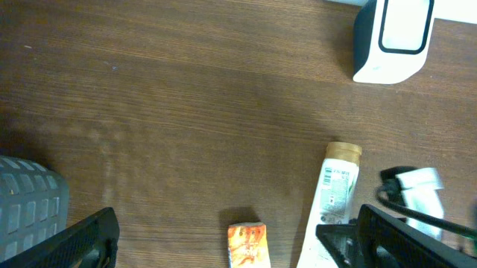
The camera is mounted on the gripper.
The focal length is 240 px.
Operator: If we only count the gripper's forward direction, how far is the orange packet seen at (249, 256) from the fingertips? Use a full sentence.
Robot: The approach-axis offset between the TCP and the orange packet seen at (249, 256) is 15.0 centimeters.
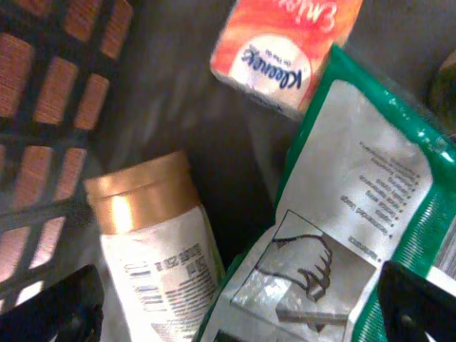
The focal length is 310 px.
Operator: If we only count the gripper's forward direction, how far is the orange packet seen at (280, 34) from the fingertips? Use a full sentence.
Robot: The approach-axis offset between the TCP and the orange packet seen at (280, 34) is 8.2 centimeters.
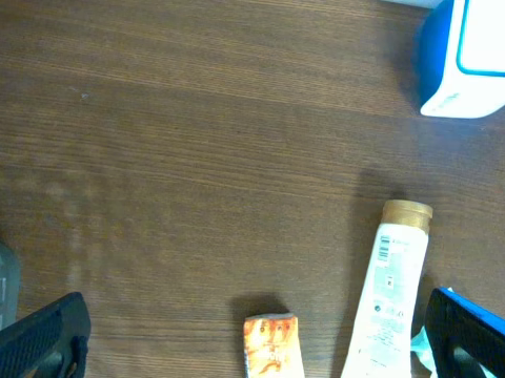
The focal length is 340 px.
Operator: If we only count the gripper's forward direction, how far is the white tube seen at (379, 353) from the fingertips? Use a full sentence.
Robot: The approach-axis offset between the TCP and the white tube seen at (379, 353) is 16.2 centimeters.
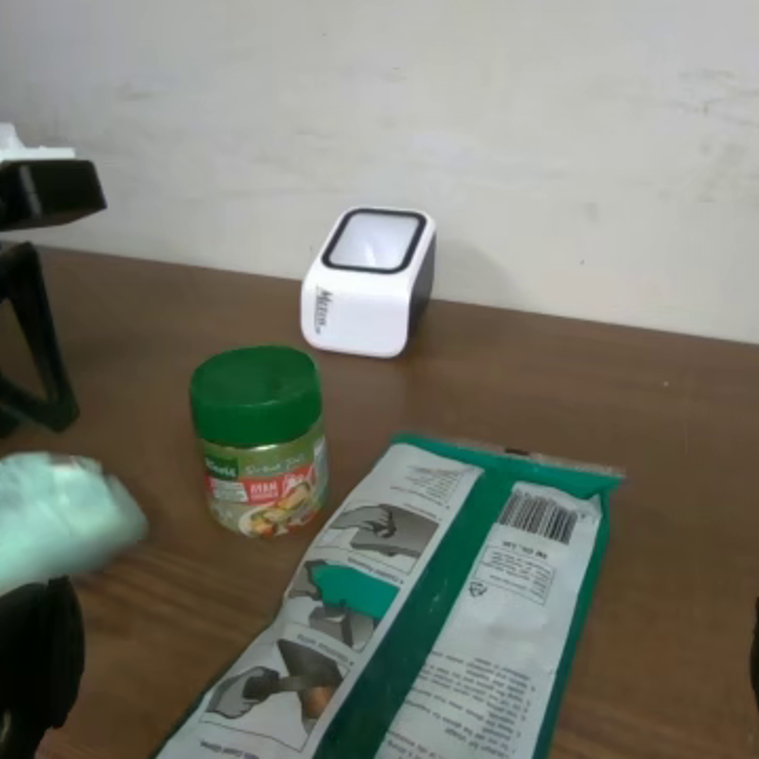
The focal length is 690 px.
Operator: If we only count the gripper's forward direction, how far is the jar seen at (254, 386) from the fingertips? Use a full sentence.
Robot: The approach-axis offset between the TCP and the jar seen at (254, 386) is 23.4 centimeters.
